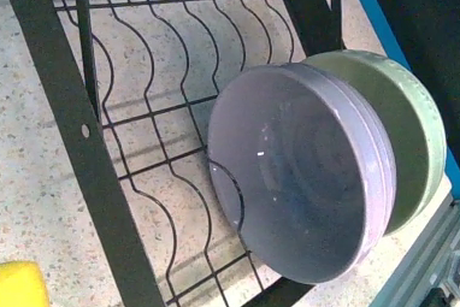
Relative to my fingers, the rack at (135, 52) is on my left.
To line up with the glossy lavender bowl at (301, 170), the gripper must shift right.
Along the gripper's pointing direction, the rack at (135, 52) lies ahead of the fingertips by 0.298 m.
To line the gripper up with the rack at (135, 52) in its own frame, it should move 0.118 m left and 0.054 m down.
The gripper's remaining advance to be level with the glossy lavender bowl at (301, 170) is 0.246 m.
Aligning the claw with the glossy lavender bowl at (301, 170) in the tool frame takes 0.019 m right and 0.133 m down.
